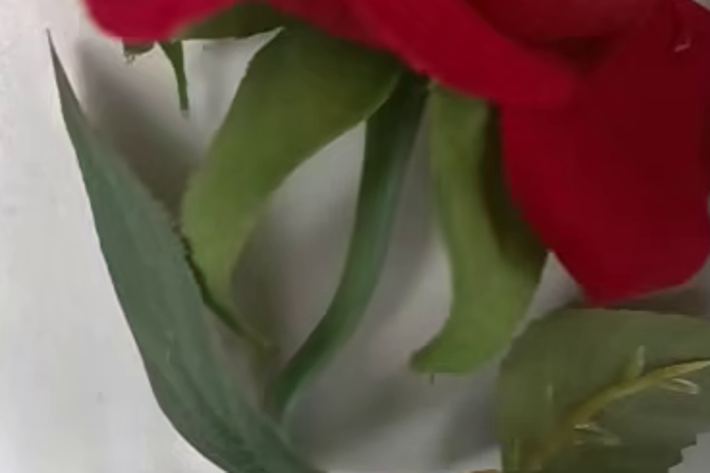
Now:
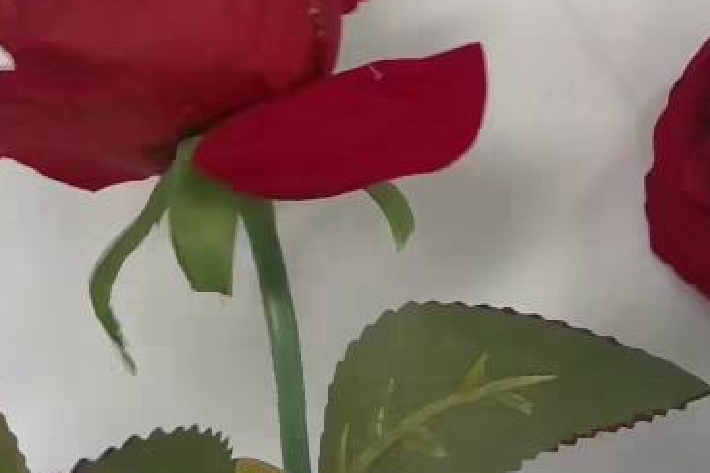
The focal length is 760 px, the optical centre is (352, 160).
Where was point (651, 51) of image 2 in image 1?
out of view
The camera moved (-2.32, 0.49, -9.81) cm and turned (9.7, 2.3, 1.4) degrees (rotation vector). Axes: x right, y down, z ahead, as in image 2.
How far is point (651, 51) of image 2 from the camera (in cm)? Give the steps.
Same point in image 1: out of view, so can't triangulate
Depth by eye: about 20.7 cm
